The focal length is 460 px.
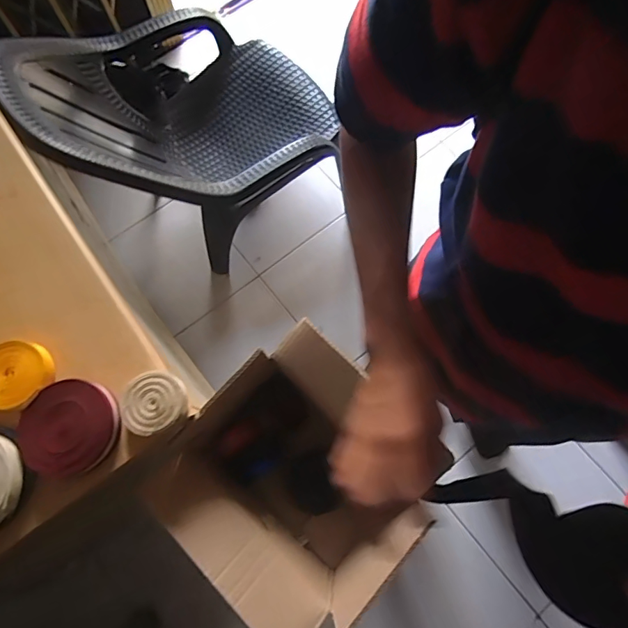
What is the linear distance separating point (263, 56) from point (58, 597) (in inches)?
61.37

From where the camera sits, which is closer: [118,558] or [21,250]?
[21,250]

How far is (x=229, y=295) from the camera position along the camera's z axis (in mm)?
1438

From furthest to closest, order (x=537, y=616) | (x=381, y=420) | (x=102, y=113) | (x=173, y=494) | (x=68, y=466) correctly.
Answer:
1. (x=537, y=616)
2. (x=102, y=113)
3. (x=173, y=494)
4. (x=68, y=466)
5. (x=381, y=420)

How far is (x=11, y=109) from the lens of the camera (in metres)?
0.809

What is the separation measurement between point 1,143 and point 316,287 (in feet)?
2.995

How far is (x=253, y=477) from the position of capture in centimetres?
76.7

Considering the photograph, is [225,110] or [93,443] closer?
[93,443]

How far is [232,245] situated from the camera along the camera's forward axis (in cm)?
143.3

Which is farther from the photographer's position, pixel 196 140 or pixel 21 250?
pixel 196 140

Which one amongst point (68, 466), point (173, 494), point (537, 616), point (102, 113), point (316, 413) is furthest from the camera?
point (537, 616)

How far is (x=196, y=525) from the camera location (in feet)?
2.080

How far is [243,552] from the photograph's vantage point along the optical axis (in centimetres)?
62.6

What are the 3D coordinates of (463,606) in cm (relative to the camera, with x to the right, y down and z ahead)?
(40.6, 79.5, 126.1)

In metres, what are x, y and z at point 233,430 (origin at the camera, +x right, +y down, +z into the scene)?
(-0.133, 0.193, 0.768)

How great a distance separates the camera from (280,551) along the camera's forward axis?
65.8 centimetres

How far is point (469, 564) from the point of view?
1.312 metres

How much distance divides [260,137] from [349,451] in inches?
45.06

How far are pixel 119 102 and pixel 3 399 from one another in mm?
829

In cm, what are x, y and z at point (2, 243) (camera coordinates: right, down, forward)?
(-45.9, -10.4, 68.3)

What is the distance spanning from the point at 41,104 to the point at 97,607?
47.10 inches

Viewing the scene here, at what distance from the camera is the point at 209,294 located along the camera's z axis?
1424 millimetres

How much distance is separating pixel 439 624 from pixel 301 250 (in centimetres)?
113.4
